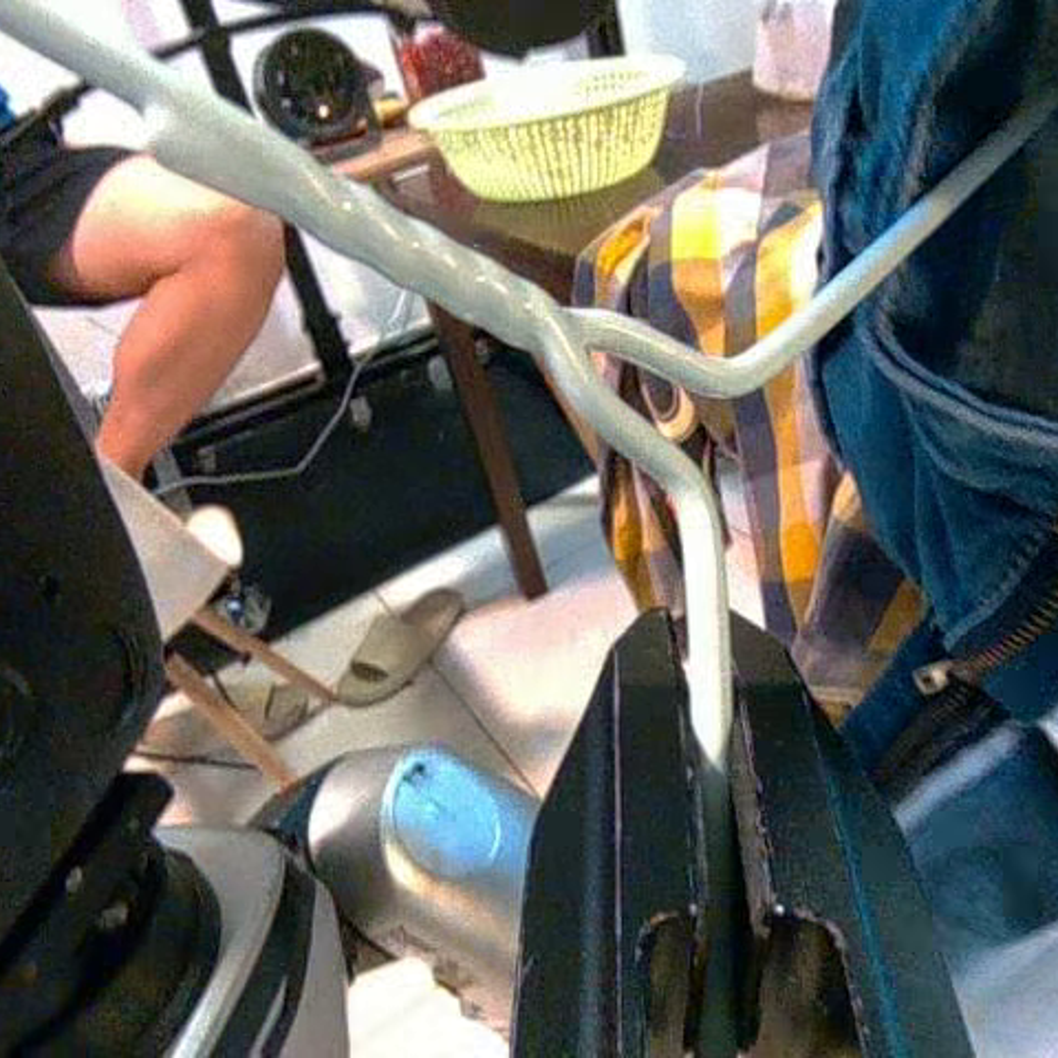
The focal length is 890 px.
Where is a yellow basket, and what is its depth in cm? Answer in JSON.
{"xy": [558, 131], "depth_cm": 83.6}
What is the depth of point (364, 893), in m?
0.363
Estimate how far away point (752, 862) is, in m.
0.069
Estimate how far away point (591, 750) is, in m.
0.079
